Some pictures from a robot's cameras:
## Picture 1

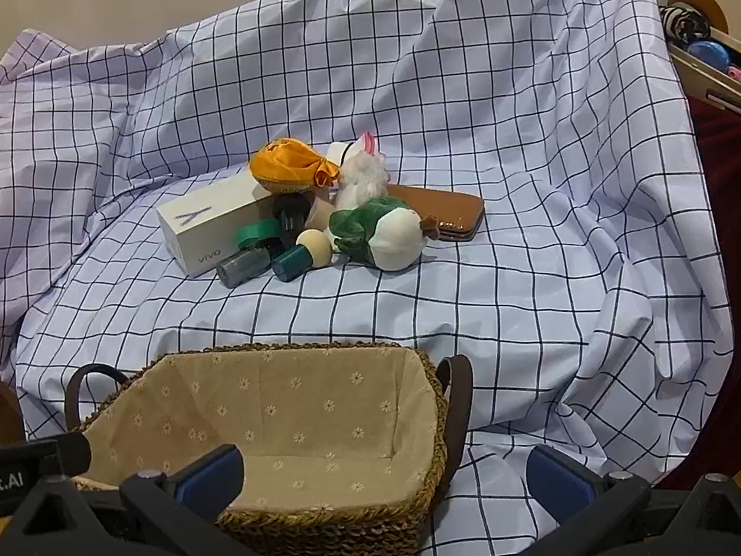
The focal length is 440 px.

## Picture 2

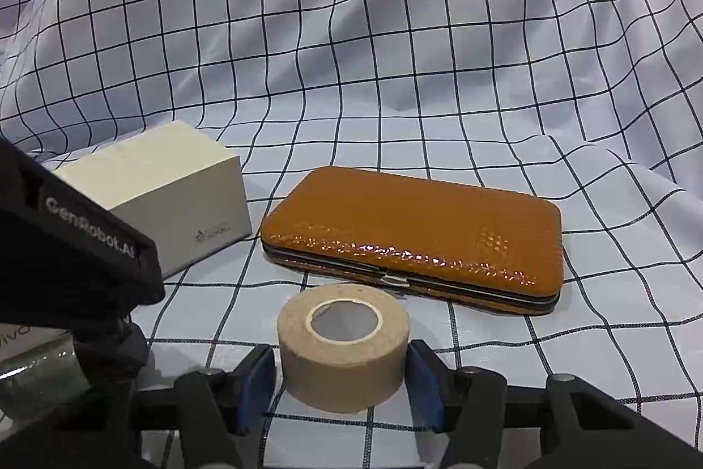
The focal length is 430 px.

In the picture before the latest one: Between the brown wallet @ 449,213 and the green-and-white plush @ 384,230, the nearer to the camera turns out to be the green-and-white plush.
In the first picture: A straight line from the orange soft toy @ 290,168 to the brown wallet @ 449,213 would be 17 cm long.
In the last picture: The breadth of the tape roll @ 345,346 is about 4 cm.
